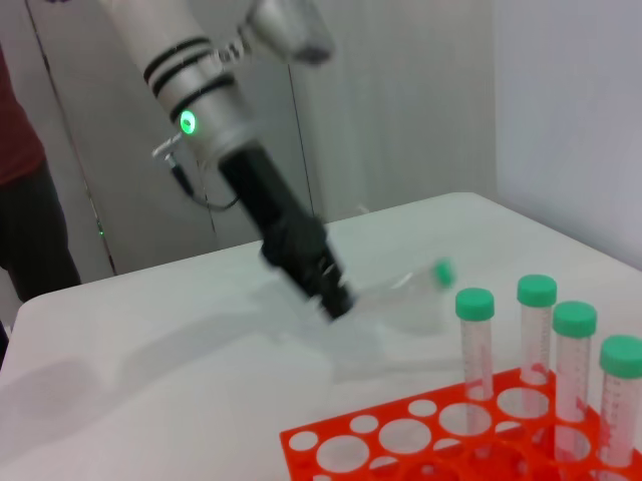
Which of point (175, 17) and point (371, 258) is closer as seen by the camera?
point (175, 17)

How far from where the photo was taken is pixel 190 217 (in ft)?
6.138

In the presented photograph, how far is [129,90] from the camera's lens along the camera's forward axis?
167.4 cm

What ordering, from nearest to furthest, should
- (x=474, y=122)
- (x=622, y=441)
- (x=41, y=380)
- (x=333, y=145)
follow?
(x=622, y=441) < (x=41, y=380) < (x=474, y=122) < (x=333, y=145)

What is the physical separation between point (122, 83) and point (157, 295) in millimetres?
1120

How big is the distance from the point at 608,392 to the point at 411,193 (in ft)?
2.878

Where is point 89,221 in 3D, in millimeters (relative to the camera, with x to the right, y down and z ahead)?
(-696, -60, 1792)

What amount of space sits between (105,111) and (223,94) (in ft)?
4.414

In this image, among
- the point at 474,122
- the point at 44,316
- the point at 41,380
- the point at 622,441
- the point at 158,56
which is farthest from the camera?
the point at 474,122

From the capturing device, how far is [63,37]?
5.183 ft

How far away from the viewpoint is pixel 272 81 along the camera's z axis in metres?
1.690

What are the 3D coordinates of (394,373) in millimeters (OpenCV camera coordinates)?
(58, 114, 528)

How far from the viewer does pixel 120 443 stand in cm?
48.3

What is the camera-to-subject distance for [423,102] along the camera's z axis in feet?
3.451

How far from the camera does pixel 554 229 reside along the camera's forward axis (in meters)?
0.774

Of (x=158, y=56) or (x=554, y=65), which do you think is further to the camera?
(x=554, y=65)

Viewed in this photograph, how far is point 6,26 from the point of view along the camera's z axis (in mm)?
1534

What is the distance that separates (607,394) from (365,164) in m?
1.076

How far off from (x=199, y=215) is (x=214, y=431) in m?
1.444

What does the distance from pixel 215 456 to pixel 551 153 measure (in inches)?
21.88

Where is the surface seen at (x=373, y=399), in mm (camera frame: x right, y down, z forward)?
(38, 129, 498)

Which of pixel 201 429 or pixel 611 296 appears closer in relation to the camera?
pixel 201 429

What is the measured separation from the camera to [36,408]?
538 mm
